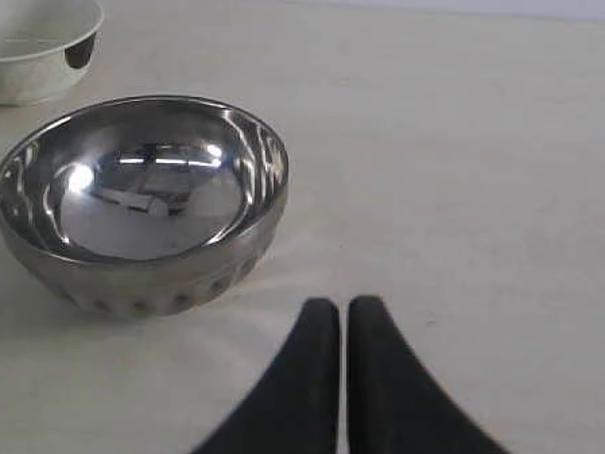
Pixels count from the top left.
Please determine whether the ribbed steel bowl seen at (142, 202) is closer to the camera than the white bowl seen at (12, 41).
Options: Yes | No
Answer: Yes
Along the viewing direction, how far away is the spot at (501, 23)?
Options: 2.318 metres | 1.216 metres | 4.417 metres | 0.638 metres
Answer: 0.638 metres
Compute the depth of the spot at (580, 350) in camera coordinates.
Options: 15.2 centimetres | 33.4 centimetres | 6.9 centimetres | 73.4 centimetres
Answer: 33.4 centimetres
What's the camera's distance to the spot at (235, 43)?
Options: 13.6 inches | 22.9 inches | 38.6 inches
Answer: 22.9 inches
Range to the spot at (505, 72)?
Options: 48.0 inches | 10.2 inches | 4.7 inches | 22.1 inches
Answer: 22.1 inches
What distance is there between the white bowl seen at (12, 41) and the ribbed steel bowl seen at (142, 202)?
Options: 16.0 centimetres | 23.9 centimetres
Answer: 23.9 centimetres
